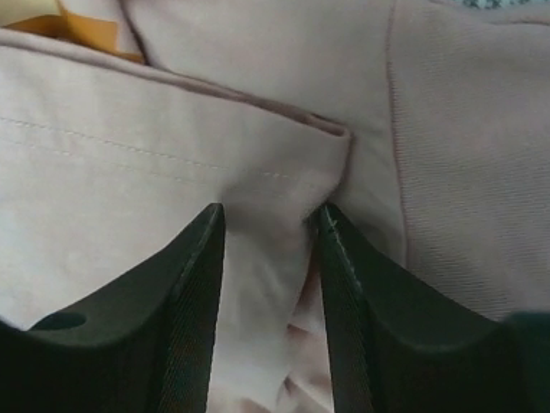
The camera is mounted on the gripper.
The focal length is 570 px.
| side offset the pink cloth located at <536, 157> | right: 0.054 m |
